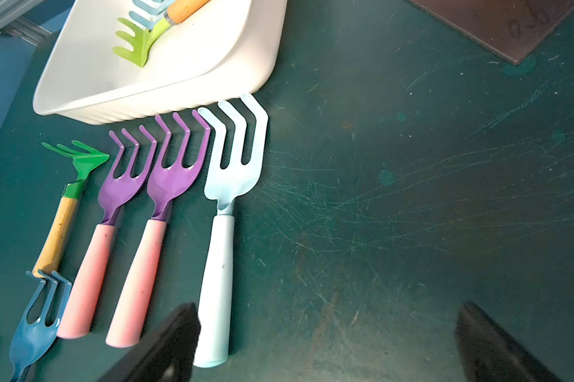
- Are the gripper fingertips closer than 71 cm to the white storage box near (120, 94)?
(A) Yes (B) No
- (A) Yes
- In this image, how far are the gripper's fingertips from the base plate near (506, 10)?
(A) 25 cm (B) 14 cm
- (A) 25 cm
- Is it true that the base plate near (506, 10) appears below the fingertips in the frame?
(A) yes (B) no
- (B) no
